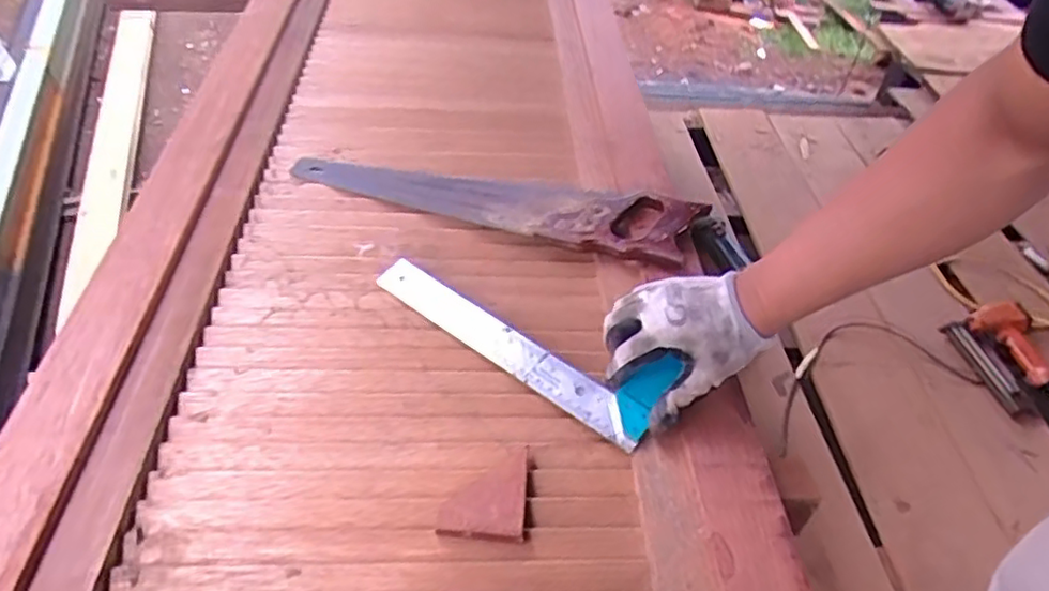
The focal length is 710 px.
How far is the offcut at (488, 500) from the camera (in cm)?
55.4
